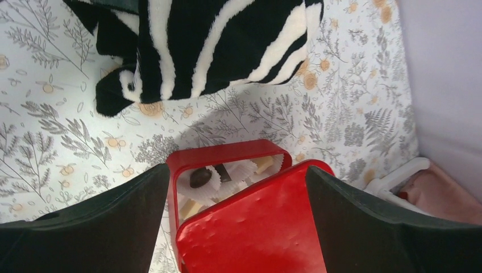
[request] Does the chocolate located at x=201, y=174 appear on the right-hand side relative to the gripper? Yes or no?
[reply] No
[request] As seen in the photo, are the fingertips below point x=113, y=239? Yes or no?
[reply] No.
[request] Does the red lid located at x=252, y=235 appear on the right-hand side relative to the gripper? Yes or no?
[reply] Yes
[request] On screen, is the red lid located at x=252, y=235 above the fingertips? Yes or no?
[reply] No.
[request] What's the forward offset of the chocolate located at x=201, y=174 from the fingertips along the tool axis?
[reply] Around 111 millimetres forward.
